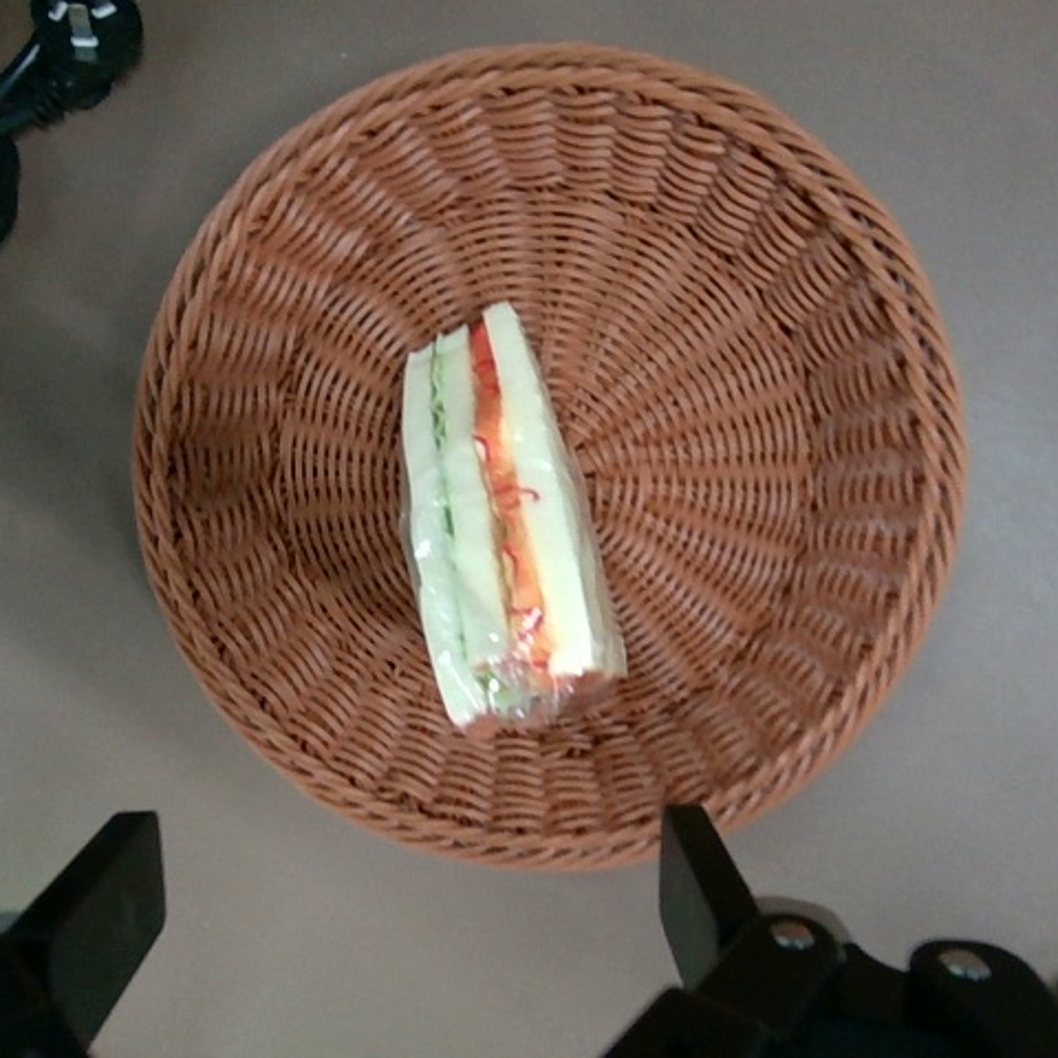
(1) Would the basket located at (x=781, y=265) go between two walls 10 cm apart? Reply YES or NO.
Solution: NO.
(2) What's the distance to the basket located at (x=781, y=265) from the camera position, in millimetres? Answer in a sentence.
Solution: The basket located at (x=781, y=265) has a depth from the camera of 308 mm.
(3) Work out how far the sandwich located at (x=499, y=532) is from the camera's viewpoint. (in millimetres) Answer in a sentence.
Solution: The depth of the sandwich located at (x=499, y=532) is 262 mm.
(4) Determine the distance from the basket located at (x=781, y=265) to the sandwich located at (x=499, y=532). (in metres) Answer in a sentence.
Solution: The vector from the basket located at (x=781, y=265) to the sandwich located at (x=499, y=532) has a length of 0.147 m.
